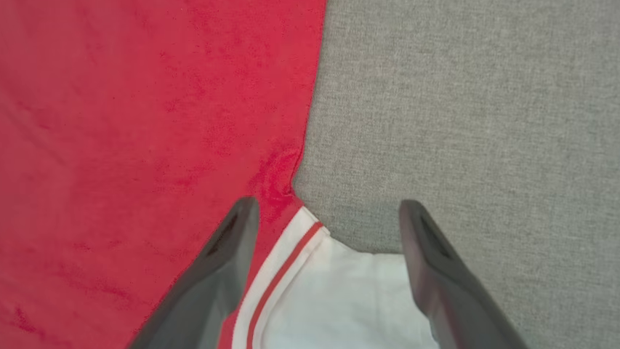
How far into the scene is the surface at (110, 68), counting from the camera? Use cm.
Around 20.5 cm.
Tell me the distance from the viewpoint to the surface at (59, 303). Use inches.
Around 8.0 in.
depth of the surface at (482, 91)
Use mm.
Around 174 mm.
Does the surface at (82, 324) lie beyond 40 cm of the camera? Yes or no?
No.
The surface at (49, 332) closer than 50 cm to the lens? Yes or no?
Yes.
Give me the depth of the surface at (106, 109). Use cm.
Around 20.3 cm.
